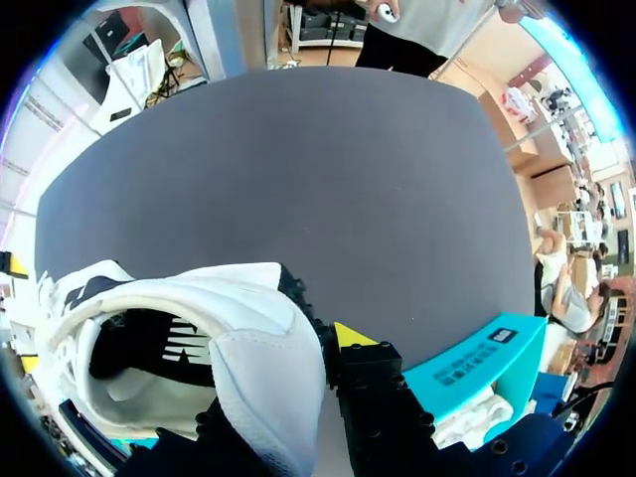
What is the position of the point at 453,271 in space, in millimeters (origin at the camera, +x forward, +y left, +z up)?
(330, -257, -52)

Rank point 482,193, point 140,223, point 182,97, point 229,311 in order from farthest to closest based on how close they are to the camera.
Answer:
point 482,193
point 182,97
point 140,223
point 229,311

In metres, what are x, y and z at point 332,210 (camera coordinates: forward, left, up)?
(0.313, -0.025, 0.050)

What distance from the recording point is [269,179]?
0.307m

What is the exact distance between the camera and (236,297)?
71 mm

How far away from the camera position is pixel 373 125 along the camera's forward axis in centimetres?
34.2

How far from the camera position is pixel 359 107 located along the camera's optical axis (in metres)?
0.344

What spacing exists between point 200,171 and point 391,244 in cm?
33.4

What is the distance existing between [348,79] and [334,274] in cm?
40.6

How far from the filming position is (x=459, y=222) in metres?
0.344

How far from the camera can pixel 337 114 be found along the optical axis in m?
0.335

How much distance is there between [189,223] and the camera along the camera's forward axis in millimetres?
285

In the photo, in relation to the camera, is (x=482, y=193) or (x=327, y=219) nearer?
(x=327, y=219)

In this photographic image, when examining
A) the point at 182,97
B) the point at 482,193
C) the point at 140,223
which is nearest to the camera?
the point at 140,223

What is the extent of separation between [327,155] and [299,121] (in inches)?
3.33

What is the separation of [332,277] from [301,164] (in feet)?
0.595

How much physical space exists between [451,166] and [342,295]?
0.351 metres

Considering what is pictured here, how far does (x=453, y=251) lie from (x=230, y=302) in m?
0.393

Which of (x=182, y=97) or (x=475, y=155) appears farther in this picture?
(x=475, y=155)

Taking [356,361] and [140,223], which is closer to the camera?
[356,361]

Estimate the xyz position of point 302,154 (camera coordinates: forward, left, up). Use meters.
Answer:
(0.318, 0.022, 0.144)

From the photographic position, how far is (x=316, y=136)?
1.066ft

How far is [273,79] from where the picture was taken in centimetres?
33.1
